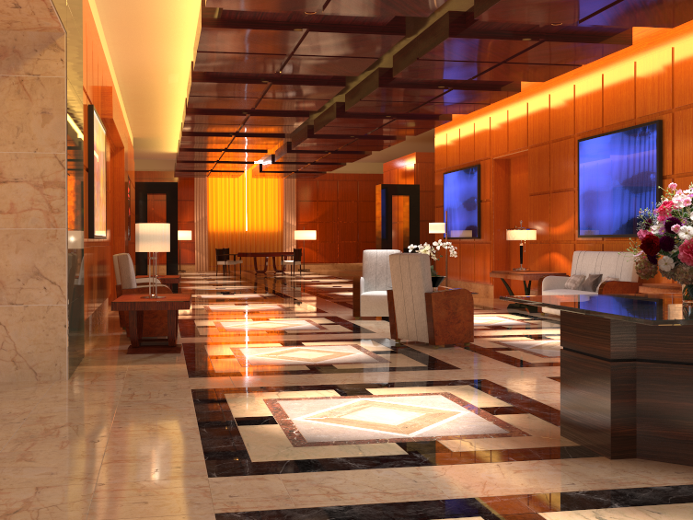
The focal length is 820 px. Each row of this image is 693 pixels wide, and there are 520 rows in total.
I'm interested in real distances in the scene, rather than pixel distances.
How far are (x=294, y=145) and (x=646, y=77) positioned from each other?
32.2ft

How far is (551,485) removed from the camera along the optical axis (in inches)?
145

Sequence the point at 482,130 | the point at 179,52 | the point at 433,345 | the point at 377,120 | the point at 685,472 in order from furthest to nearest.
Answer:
the point at 482,130
the point at 377,120
the point at 179,52
the point at 433,345
the point at 685,472

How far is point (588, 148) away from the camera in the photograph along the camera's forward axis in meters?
11.9

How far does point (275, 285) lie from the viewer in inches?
794

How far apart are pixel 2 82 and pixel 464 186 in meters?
11.7

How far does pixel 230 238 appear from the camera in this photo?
30.6m

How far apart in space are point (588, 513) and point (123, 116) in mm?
16380

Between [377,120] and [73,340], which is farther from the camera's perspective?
[377,120]

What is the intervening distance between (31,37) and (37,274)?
1857 millimetres

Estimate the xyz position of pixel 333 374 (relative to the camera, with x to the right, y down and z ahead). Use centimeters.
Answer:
(-11, 93, 670)

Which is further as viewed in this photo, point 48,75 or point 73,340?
point 73,340

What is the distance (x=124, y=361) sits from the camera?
7.37m

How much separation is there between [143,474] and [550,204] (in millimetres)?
10486

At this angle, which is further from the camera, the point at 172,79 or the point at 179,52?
the point at 172,79

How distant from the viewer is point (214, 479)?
12.2 feet

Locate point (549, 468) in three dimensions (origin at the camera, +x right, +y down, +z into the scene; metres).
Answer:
(0.97, 0.99, 3.96)

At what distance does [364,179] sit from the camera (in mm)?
31866

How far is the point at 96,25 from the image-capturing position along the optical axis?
10.4 meters

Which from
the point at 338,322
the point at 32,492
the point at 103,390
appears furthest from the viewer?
the point at 338,322

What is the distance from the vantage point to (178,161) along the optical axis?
73.2 ft

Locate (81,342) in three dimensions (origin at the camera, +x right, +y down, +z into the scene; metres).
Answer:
(-2.42, 0.76, 7.35)

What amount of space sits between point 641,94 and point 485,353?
15.8 feet
